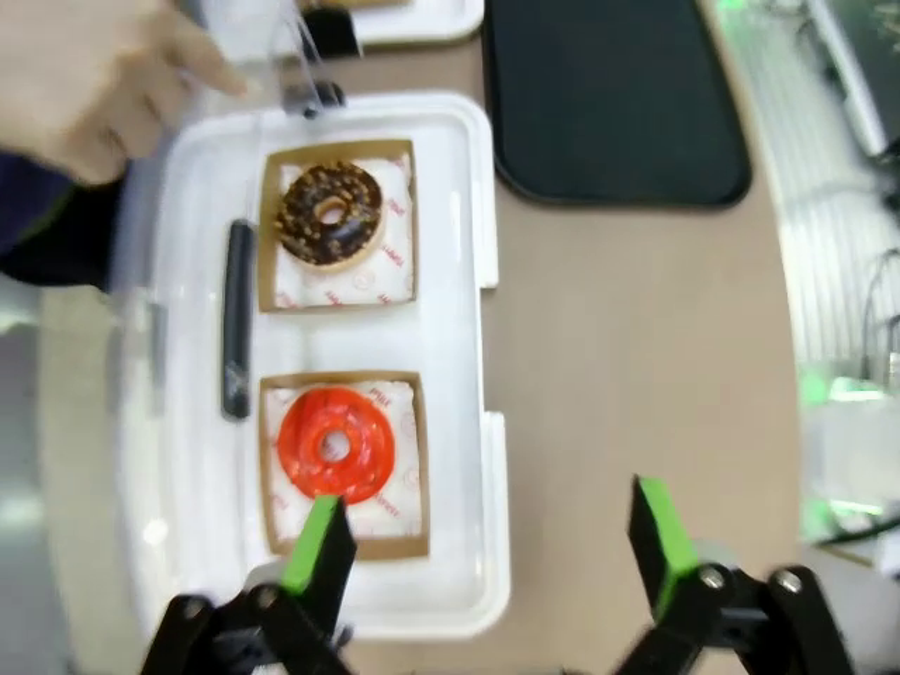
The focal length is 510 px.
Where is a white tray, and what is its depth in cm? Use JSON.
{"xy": [191, 513], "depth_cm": 39.9}
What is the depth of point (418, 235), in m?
0.424
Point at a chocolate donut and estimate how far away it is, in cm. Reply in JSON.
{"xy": [329, 214], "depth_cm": 41.7}
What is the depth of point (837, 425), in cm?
49.5
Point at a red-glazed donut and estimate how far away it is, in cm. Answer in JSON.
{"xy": [324, 411], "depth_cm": 37.4}
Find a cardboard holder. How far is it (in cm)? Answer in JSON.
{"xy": [391, 547], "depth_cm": 38.2}
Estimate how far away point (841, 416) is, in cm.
48.9
